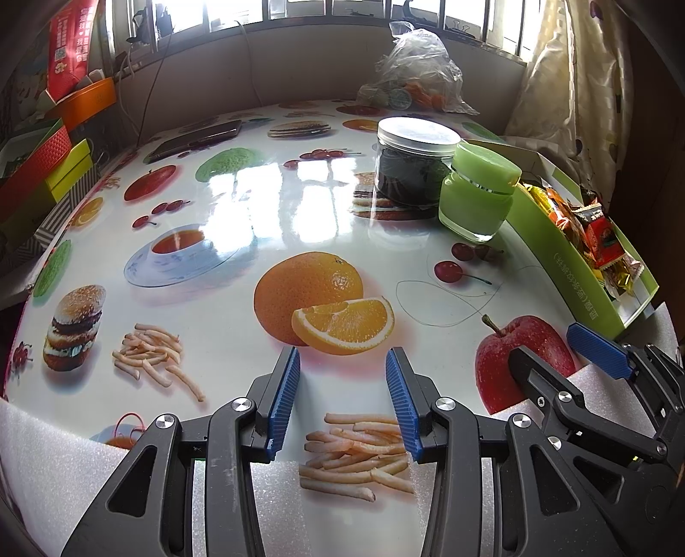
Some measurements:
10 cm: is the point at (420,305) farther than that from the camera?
yes
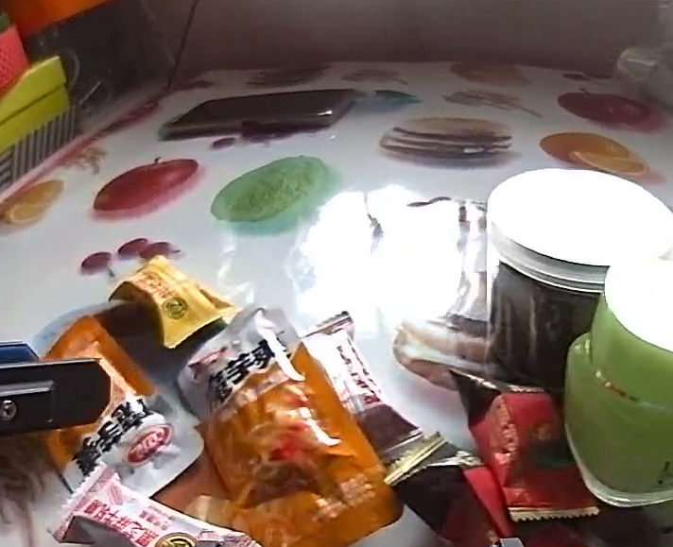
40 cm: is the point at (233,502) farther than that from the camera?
no
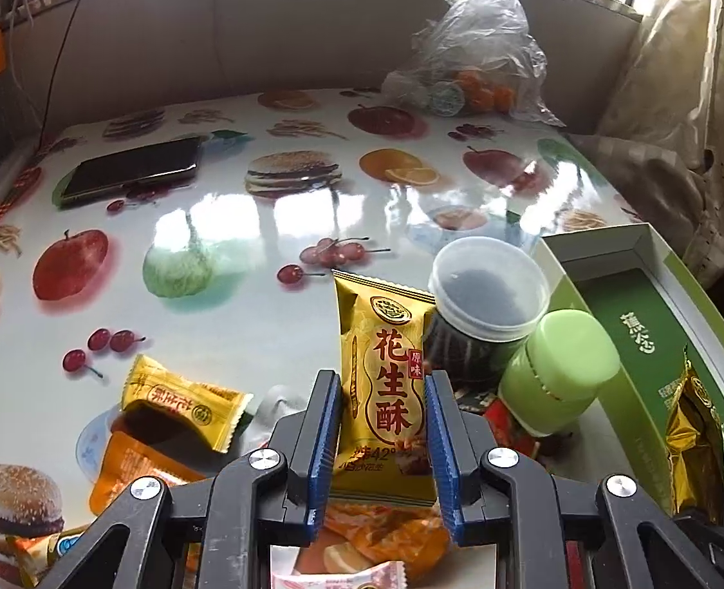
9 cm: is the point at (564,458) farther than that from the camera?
yes
